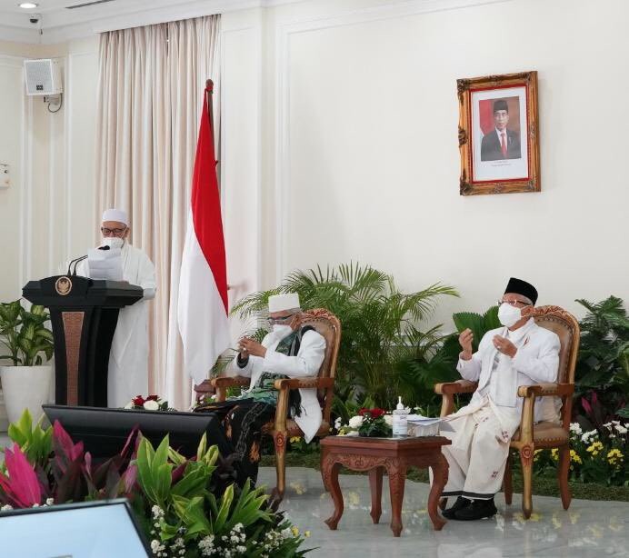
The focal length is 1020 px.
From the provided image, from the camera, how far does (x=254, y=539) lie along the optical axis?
87.0 inches

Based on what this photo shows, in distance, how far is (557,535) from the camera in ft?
16.0

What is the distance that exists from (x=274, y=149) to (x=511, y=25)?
2.19m

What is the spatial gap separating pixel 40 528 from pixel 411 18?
7.40 metres

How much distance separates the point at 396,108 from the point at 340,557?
14.3ft

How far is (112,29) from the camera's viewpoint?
9281 millimetres

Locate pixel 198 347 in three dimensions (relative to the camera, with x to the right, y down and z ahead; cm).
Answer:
(-90, 54, 799)

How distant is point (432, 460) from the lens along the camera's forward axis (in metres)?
5.11

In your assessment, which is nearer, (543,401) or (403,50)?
(543,401)

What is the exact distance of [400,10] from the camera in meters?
7.96

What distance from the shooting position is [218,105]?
877cm

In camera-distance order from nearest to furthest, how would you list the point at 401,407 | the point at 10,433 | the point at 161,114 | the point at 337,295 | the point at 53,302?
the point at 10,433, the point at 401,407, the point at 53,302, the point at 337,295, the point at 161,114

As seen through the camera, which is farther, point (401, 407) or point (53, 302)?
point (53, 302)

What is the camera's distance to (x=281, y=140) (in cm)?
846

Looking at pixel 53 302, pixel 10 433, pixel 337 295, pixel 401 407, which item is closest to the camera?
pixel 10 433

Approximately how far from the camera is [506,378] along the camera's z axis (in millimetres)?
5637

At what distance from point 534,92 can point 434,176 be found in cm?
98

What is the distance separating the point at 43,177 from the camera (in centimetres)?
980

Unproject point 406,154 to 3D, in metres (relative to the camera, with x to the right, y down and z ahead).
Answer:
(0.71, -0.96, 7.90)

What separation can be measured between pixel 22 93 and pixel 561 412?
626cm

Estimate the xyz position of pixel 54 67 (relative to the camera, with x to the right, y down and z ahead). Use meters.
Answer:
(-2.43, -1.98, 9.59)

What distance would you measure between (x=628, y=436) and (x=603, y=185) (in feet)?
5.73

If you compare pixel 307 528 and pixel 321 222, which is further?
pixel 321 222
